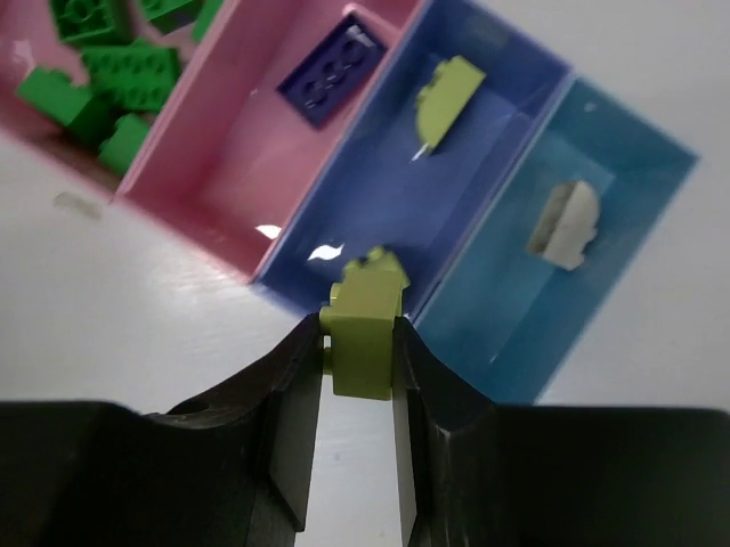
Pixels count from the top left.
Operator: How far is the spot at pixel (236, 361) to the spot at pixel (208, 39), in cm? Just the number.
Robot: 18.4
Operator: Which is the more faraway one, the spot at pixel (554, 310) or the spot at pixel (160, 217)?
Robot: spot at pixel (554, 310)
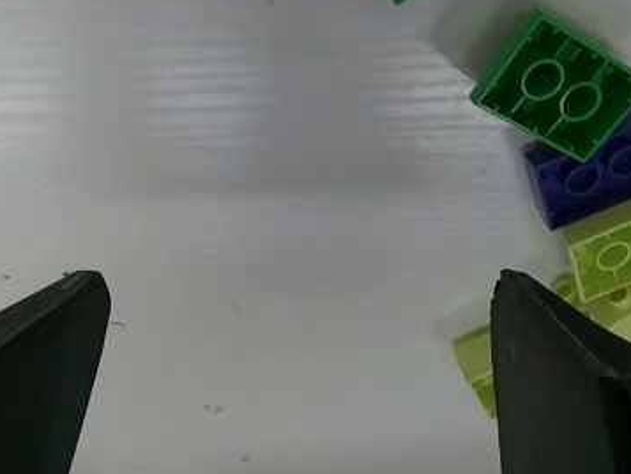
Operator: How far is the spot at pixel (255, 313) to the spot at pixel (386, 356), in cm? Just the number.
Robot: 6.3
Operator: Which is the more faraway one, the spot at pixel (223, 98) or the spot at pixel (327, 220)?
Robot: spot at pixel (327, 220)
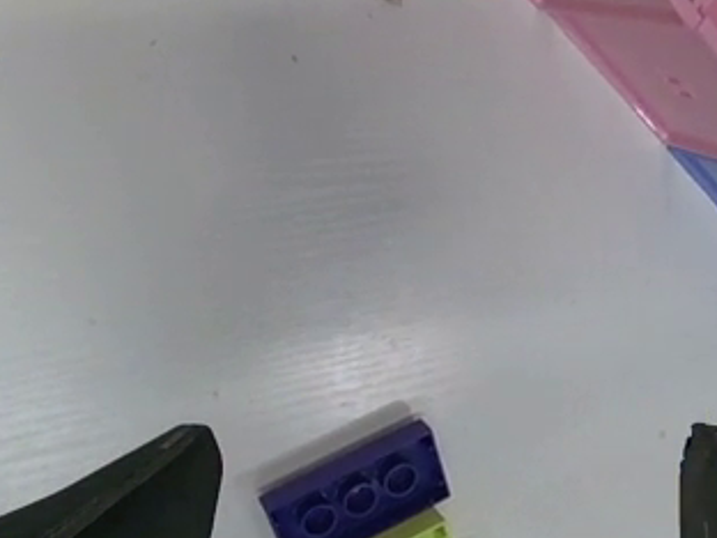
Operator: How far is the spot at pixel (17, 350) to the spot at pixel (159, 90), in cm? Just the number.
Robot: 8.4
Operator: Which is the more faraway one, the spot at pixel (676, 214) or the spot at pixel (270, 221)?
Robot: spot at pixel (676, 214)
